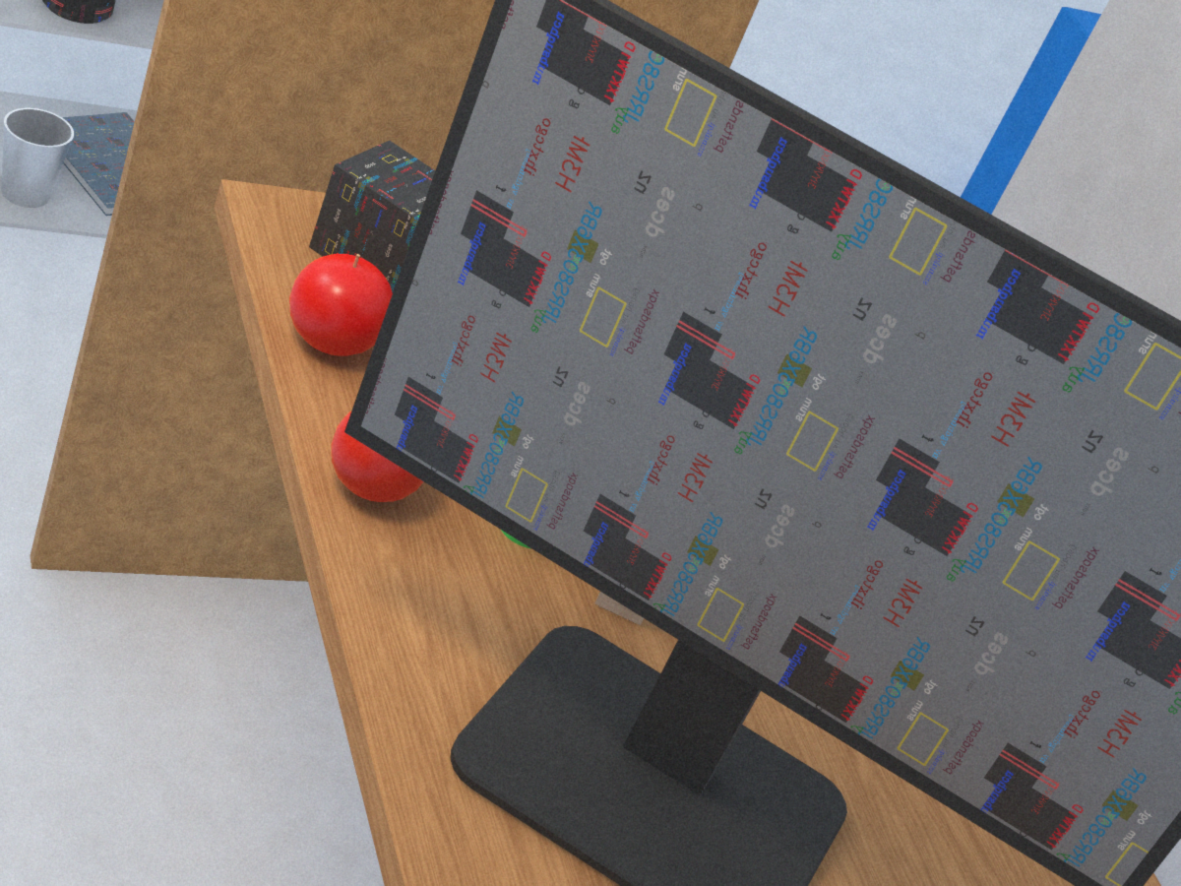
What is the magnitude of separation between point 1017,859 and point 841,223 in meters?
0.493

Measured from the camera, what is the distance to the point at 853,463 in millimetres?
1066

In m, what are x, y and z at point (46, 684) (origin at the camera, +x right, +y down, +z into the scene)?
(-0.546, 0.243, 2.035)

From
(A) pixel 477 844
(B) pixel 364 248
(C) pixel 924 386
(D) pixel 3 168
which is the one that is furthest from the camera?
(D) pixel 3 168

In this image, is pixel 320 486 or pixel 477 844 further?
pixel 320 486

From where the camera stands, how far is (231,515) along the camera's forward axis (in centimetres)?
217.9

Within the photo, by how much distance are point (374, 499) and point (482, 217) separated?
0.292m

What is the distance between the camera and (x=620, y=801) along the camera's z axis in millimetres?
1199

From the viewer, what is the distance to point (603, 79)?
3.383ft

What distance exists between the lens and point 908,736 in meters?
1.127

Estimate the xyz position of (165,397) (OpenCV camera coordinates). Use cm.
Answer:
(-42.9, -4.6, 204.4)

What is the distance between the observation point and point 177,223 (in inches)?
75.12

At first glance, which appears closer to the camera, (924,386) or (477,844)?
(924,386)

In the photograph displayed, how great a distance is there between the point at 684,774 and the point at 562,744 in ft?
0.249

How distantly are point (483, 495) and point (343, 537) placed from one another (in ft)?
0.533

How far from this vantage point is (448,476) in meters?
1.189

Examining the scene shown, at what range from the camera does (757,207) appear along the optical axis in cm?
102.5

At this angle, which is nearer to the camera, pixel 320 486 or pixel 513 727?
pixel 513 727

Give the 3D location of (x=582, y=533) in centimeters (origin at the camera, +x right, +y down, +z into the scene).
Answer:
(-0.5, 5.2, 116.4)

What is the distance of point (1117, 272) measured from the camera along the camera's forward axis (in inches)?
66.52

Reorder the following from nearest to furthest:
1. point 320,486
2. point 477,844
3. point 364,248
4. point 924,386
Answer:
point 924,386 < point 477,844 < point 320,486 < point 364,248

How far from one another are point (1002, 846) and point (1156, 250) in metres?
0.577

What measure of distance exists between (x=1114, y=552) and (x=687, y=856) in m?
0.322
